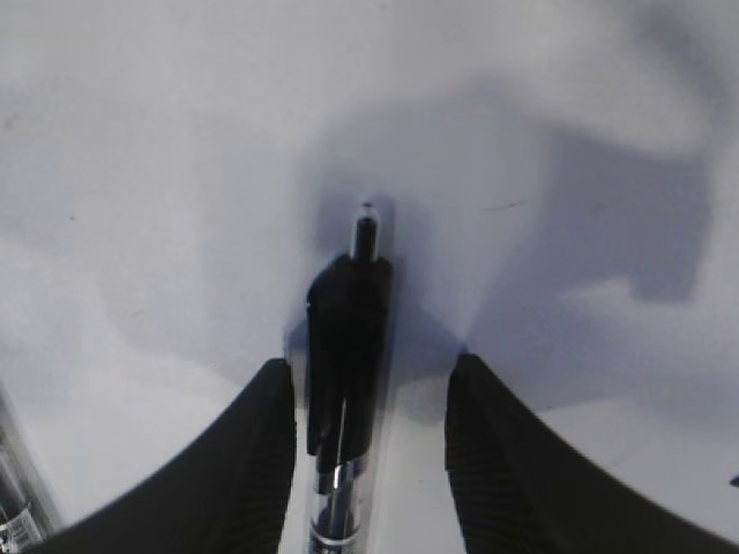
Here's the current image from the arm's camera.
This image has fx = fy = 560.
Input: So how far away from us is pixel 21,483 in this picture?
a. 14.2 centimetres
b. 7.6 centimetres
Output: a.
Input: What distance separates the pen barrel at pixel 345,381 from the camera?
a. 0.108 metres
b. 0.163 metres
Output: a.
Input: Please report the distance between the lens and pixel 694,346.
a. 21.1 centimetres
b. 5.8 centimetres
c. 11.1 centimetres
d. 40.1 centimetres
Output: c.
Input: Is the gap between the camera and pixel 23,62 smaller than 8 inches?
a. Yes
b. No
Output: a.
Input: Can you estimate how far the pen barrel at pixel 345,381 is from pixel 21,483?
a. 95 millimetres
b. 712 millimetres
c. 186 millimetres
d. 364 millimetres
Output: a.
